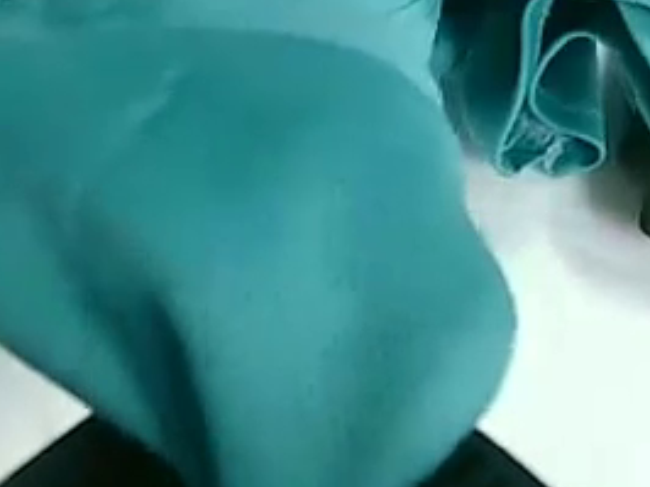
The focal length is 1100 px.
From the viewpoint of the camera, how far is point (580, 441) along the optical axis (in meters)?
0.263

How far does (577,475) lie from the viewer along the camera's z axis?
26.2 cm

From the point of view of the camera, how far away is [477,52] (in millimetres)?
240

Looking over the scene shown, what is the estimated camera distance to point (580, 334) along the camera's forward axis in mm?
268

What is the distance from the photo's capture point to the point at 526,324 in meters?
0.266

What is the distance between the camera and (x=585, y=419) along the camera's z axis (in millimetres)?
264

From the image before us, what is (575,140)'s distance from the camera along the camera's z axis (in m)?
0.260

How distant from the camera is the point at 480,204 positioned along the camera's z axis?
0.270 m
